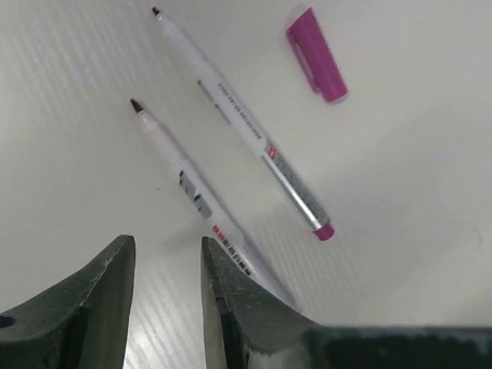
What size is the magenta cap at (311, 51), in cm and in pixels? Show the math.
Real span ~ 4.1 cm
Endpoints: (297, 19), (334, 101)
Span in the image = sqrt((334 - 297)**2 + (101 - 19)**2) = 90 px
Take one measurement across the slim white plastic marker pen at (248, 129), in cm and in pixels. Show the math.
Real span ~ 13.2 cm
Endpoints: (154, 7), (330, 236)
Span in the image = sqrt((330 - 154)**2 + (236 - 7)**2) = 289 px
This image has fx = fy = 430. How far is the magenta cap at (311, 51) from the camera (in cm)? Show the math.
Depth = focal length * real span / span in the image = 430 * 4.1 / 90 = 19.6 cm
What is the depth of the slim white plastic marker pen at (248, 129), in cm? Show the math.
Depth = focal length * real span / span in the image = 430 * 13.2 / 289 = 19.6 cm
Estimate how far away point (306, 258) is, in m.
0.210
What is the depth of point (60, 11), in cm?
18.4
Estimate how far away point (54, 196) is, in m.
0.192
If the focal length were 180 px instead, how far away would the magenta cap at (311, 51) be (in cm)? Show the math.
Depth = focal length * real span / span in the image = 180 * 4.1 / 90 = 8.2 cm
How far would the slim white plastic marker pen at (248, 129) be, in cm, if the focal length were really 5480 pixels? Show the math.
Depth = focal length * real span / span in the image = 5480 * 13.2 / 289 = 250.3 cm
